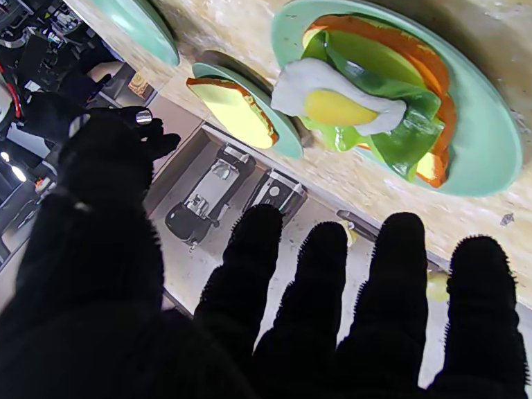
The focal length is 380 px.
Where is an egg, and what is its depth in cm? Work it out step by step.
Position in the image: (334, 104)
Opposite edges: (278, 80), (404, 114)
Apparent size = √((404 - 278)² + (114 - 80)²) = 131 px
Actual size ≈ 7.7 cm
Depth = focal length · actual size / apparent size = 380 · 7.7 / 131 = 22.3 cm
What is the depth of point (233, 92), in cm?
45.3
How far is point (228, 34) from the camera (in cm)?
36.0
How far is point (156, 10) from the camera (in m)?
0.440
